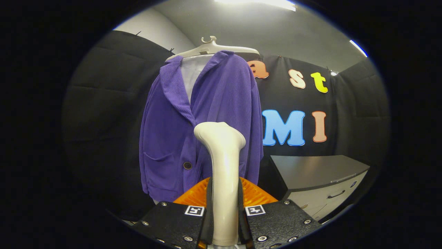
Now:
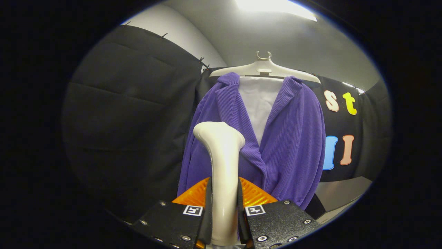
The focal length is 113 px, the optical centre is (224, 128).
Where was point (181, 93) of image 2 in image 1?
[151, 82]
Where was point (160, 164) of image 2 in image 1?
[135, 148]
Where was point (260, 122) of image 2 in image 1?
[191, 89]
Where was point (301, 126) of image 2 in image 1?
[224, 84]
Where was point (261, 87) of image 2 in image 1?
[197, 62]
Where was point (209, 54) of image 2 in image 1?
[182, 45]
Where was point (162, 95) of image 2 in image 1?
[134, 85]
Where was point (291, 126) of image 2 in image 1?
[215, 86]
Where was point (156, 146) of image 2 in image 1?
[131, 131]
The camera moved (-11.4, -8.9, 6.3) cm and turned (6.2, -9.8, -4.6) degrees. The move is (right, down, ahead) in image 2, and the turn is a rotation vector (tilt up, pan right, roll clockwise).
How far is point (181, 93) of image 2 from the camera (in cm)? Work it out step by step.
Same point in image 1: (151, 82)
Lens distortion: too large to triangulate
Estimated depth ~ 85.2 cm
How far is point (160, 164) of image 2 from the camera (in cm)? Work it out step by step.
Same point in image 1: (135, 148)
Lens distortion: too large to triangulate
Estimated depth ~ 65.9 cm
